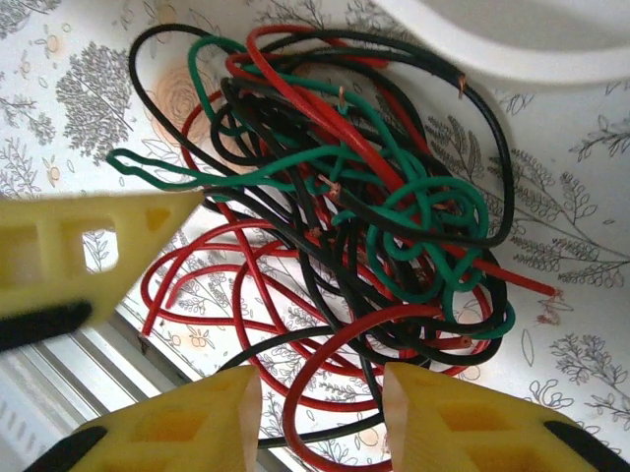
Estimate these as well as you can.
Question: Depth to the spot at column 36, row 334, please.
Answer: Roughly 0.07 m from the viewpoint.

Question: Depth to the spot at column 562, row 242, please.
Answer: Roughly 0.13 m from the viewpoint.

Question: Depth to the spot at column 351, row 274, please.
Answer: Roughly 0.12 m from the viewpoint.

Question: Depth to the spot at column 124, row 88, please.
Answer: Roughly 0.20 m from the viewpoint.

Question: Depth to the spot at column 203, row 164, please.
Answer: Roughly 0.18 m from the viewpoint.

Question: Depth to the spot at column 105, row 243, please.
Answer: Roughly 0.21 m from the viewpoint.

